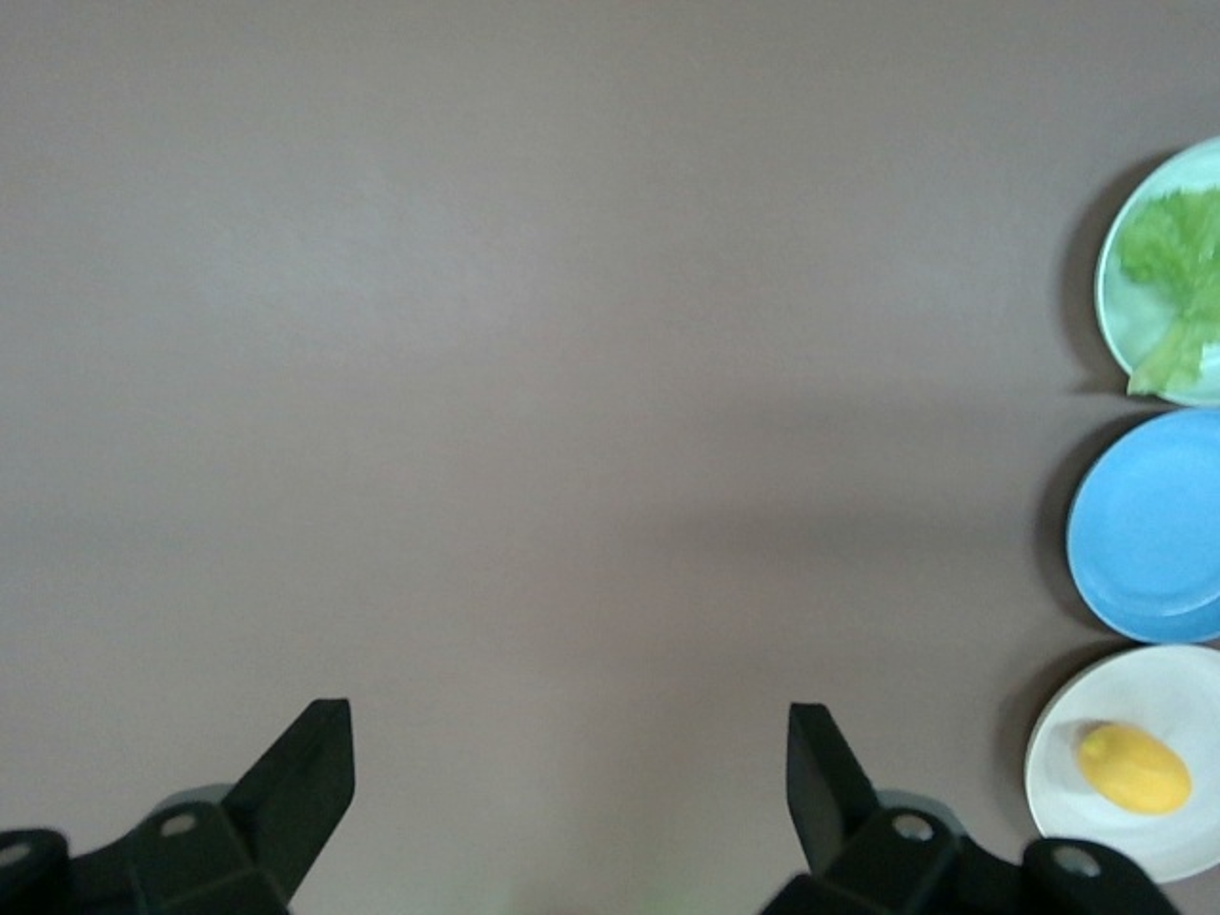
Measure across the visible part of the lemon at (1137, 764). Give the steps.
Physical size ≈ 6.5 cm
Edges: (1113, 801), (1155, 737)
Size in the image = √((1155 − 1113)² + (801 − 737)²) = 77 px
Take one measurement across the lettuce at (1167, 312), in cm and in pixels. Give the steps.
Physical size ≈ 14.9 cm
Edges: (1167, 197), (1167, 391)
Size in the image = 391 − 197 = 194 px
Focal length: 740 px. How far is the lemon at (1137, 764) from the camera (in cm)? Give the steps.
Distance from the camera = focal length × physical size ÷ size in the image = 740 × 6.5 ÷ 77 = 62.5 cm
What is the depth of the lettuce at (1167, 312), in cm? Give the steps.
Distance from the camera = focal length × physical size ÷ size in the image = 740 × 14.9 ÷ 194 = 56.8 cm
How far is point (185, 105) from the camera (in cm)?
55.1
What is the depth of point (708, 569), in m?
0.623
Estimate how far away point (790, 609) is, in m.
0.631
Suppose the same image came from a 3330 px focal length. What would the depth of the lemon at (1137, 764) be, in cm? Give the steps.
Distance from the camera = focal length × physical size ÷ size in the image = 3330 × 6.5 ÷ 77 = 281.1 cm
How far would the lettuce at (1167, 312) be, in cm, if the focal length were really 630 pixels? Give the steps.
Distance from the camera = focal length × physical size ÷ size in the image = 630 × 14.9 ÷ 194 = 48.4 cm
